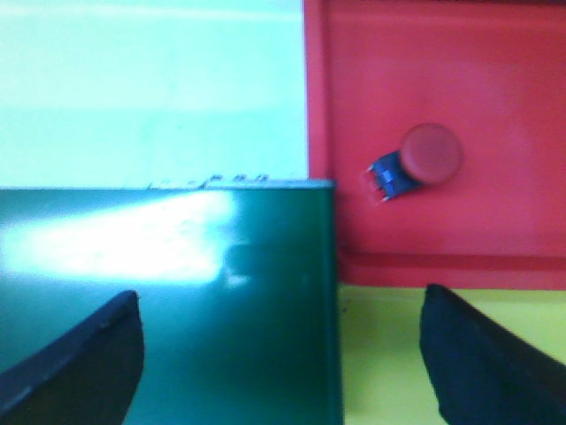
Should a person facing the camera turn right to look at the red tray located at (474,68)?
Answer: no
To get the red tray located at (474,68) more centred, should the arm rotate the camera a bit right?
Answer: yes
